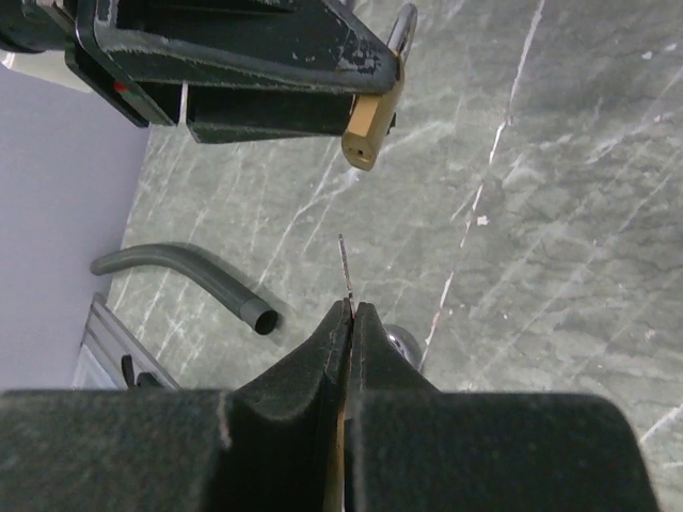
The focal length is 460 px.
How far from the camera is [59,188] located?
24.09 inches

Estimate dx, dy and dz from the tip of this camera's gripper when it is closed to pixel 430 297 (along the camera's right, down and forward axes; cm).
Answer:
(5.4, 0.9, 15.2)

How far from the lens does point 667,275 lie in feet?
0.692

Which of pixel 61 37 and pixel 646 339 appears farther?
pixel 646 339

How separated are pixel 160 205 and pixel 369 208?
0.342 meters

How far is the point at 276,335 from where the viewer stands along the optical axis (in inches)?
15.89

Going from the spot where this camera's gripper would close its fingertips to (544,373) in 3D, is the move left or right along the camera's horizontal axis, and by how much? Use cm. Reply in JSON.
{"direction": "right", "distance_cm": 10.7}

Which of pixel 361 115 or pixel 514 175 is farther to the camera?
pixel 514 175

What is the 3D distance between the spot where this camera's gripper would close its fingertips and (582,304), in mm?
151

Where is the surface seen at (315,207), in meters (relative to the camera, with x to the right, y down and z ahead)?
(-0.021, -0.041, 0.390)

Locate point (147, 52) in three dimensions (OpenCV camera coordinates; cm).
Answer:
(-5.2, -5.5, 12.8)

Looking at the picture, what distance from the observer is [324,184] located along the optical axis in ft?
1.264

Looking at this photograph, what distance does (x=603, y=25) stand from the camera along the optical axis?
24.6 centimetres

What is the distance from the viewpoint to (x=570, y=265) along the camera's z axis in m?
0.243

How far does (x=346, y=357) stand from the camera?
9.8cm

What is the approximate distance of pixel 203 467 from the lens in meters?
0.031

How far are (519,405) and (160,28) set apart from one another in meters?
0.147

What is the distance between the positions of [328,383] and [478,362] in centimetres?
21.2

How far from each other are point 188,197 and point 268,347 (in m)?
0.225

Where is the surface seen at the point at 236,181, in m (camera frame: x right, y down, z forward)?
(-0.106, -0.075, 0.476)

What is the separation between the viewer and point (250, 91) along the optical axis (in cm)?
17.8

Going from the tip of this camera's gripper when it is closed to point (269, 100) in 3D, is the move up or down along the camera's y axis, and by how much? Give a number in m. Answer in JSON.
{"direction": "up", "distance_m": 0.077}

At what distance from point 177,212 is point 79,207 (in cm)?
17.6

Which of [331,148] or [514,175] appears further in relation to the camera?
[331,148]

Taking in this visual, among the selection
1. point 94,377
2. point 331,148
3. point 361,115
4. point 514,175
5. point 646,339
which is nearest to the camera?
point 361,115

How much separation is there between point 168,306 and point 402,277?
1.087 ft

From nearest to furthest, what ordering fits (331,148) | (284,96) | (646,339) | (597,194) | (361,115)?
(361,115)
(284,96)
(646,339)
(597,194)
(331,148)
